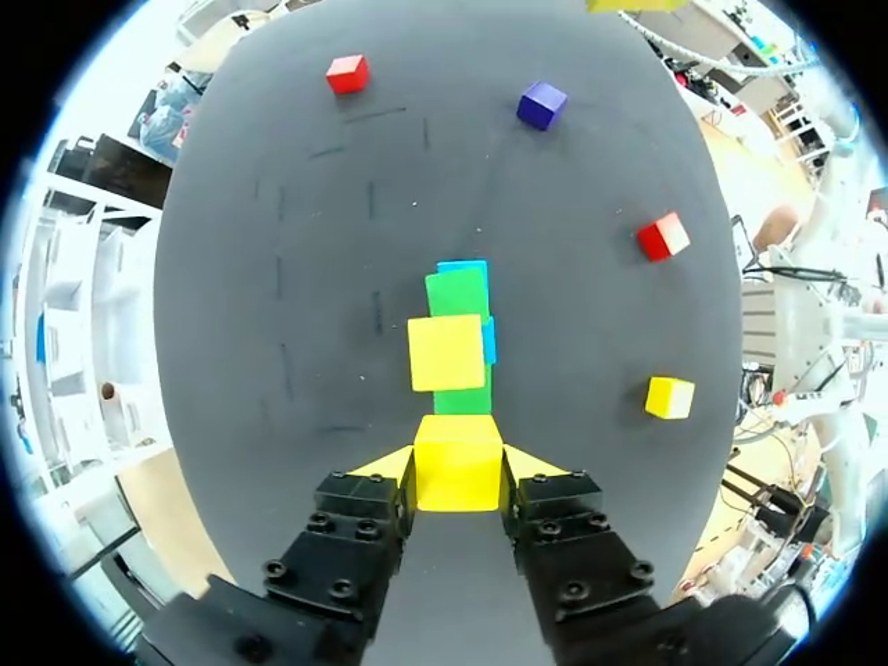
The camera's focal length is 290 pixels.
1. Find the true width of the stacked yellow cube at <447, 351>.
That'd be about 3.0 centimetres.
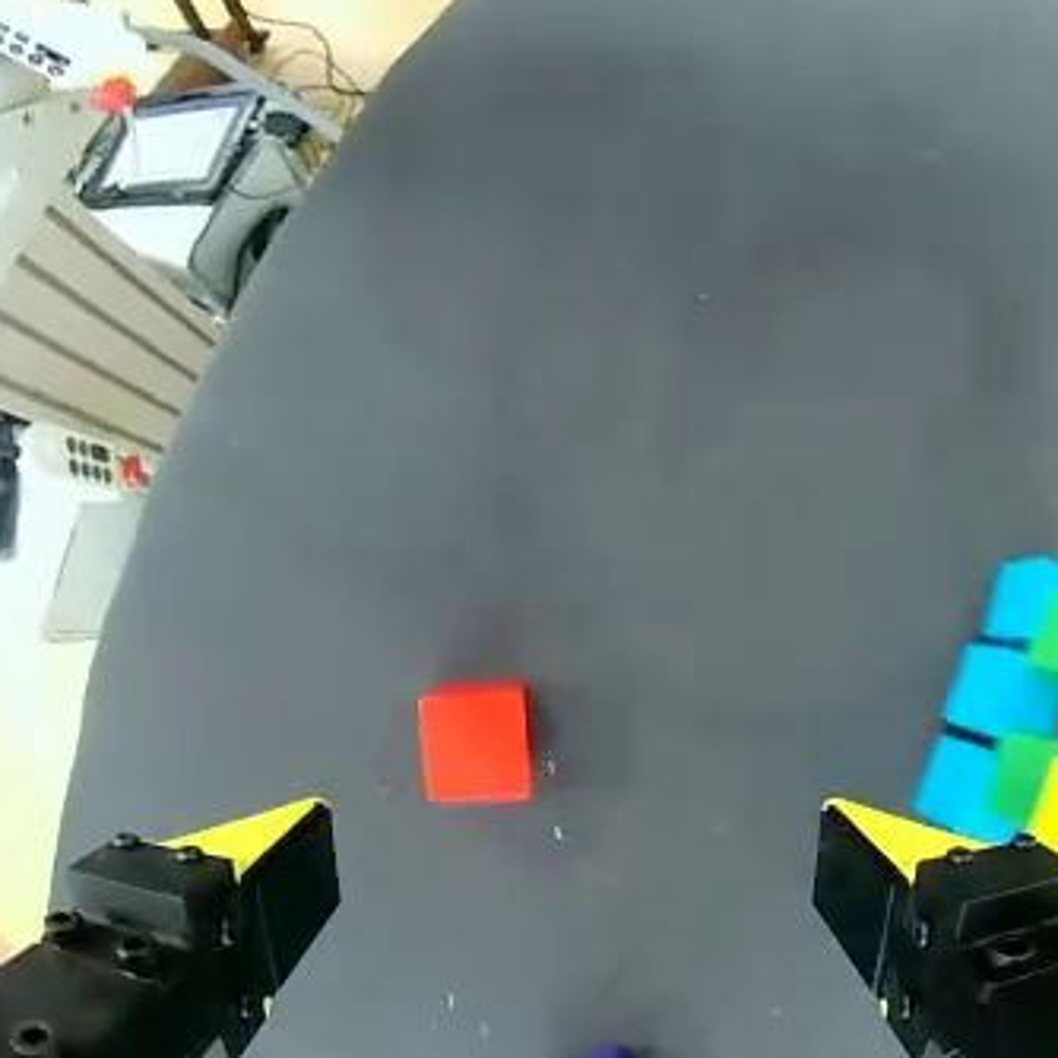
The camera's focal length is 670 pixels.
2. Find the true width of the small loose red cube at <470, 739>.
That'd be about 3.2 centimetres.
